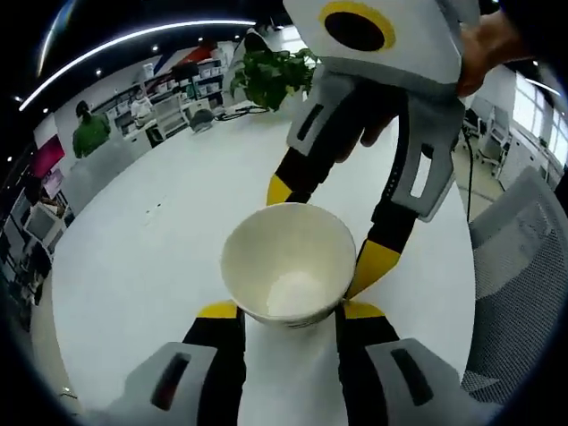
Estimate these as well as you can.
the spot at pixel (422,298) depth (mm) = 159
camera range to the spot at pixel (413,254) (mm) = 203
Euclidean the spot at pixel (151,217)–the spot at pixel (422,298) (mm) = 494
the spot at pixel (151,217) camera distance (mm) = 342
